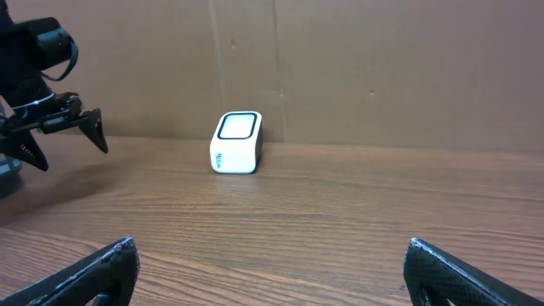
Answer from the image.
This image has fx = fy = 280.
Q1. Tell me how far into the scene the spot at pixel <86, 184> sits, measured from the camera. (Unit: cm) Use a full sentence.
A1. From the viewpoint of this photo, the spot at pixel <86, 184> is 54.4 cm away.

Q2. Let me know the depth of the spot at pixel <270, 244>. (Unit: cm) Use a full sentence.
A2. Relative to the camera, the spot at pixel <270, 244> sits at a depth of 35.7 cm.

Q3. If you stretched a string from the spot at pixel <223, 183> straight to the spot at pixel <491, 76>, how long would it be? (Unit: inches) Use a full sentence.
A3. The distance separating the spot at pixel <223, 183> and the spot at pixel <491, 76> is roughly 20.3 in.

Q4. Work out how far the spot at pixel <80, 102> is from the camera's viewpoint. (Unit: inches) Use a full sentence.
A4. In camera coordinates, the spot at pixel <80, 102> has a depth of 17.8 in.

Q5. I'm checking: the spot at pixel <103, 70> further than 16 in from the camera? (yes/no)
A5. Yes.

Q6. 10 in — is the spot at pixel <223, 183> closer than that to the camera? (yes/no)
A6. No.

